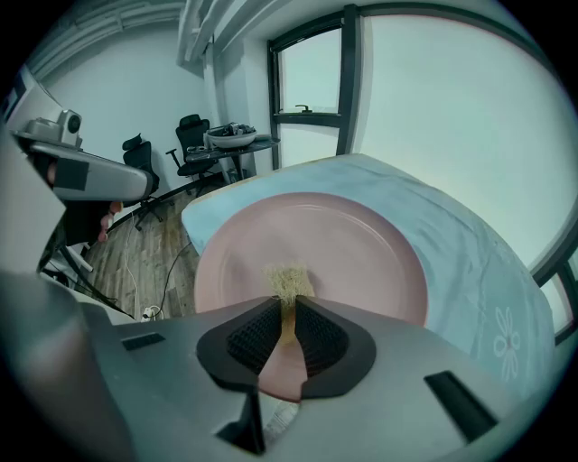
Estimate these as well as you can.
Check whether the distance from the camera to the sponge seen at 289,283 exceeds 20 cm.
No

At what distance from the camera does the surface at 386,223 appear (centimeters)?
Around 17.4 cm

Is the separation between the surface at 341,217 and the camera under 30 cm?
Yes

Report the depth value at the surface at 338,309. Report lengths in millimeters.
Around 75 mm

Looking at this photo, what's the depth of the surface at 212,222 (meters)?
Around 0.225 m

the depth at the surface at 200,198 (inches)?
Around 11.5 in

